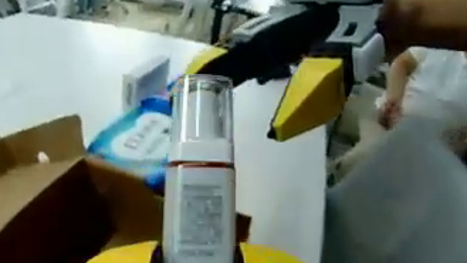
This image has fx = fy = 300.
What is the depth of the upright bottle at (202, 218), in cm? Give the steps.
Actual size: about 2.6 cm
Opposite edges: (163, 218), (234, 218)
Apparent size = 234 - 163 = 71 px
Distance = focal length * actual size / apparent size = 300 * 2.6 / 71 = 11.0 cm
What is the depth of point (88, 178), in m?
0.25
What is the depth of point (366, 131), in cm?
88.5
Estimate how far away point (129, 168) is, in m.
0.33
